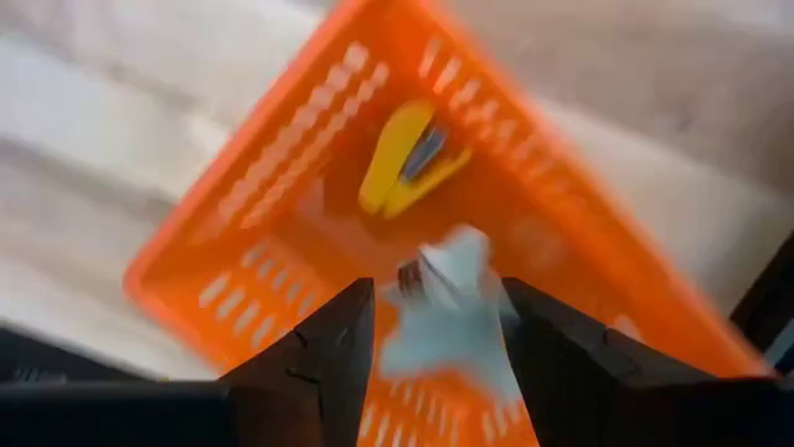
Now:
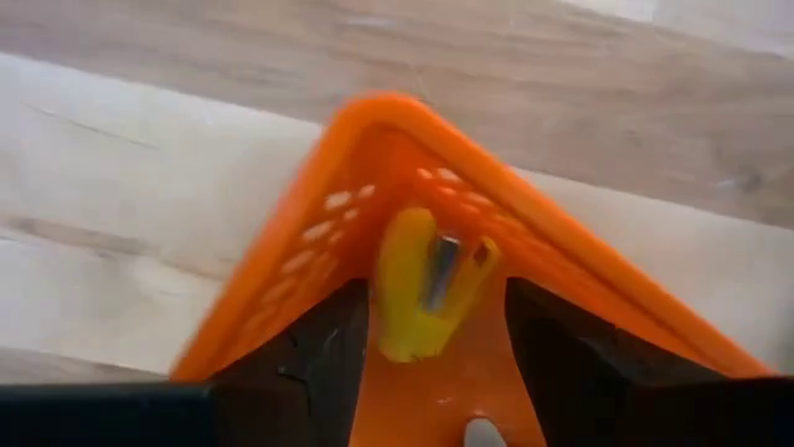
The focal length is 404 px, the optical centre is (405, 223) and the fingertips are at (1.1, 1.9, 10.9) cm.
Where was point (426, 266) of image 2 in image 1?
[414, 150]
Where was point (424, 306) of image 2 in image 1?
[403, 179]
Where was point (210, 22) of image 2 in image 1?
out of view
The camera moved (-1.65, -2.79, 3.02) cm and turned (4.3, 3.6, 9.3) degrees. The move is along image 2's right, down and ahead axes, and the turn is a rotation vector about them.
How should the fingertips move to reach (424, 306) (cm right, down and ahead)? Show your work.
Same point in image 1: (403, 179)
Lens distortion: small
Corrected for the turn = (403, 179) rotated by (-4.3, -3.6, -9.3) degrees = (373, 212)
Shift in y = 212 - 306 = -94 px
Pixels from centre = 212 - 223 = -11 px
Depth = (focal length * move down - pixels from centre * move ahead) / shift = (404 * (-2.79) - (-11) * 3.02) / (-94) = (-1127.16 - (-33.22)) / (-94) = -1093.94 / (-94) = 11.6 cm
Right of the camera = (x - centre x) * depth / focal length = (424 - 405) * 11.6 / 404 = 0.5 cm
Down from the camera = (y - centre y) * depth / focal length = (306 - 223) * 11.6 / 404 = 2.4 cm
Offset = (right, down, depth) - fingertips = (0.5, 2.4, 11.6) - (1.1, 1.9, 10.9) = (-0.6, 0.5, 0.7) cm
Between the fingers? maybe
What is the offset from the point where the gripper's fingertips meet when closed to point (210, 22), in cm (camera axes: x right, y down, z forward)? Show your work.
Same point in image 1: out of view, so can't triangulate
Depth by eye ≈ 10.4 cm
Right of the camera = (x - centre x) * depth / focal length = (210 - 405) * 10.4 / 404 = -5.0 cm
Down from the camera = (y - centre y) * depth / focal length = (22 - 223) * 10.4 / 404 = -5.2 cm
Offset = (right, down, depth) - fingertips = (-5.0, -5.2, 10.4) - (1.1, 1.9, 10.9) = (-6.1, -7.1, -0.5) cm
Between the fingers? no
